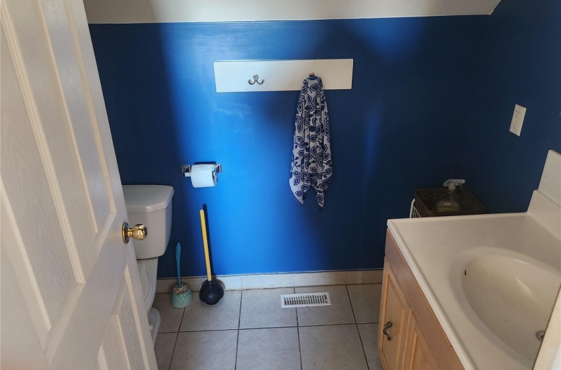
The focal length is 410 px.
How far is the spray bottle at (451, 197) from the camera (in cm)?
190.3
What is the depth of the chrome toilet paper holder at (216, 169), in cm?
205.8
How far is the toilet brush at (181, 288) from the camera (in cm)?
228.3
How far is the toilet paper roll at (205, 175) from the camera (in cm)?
198.4
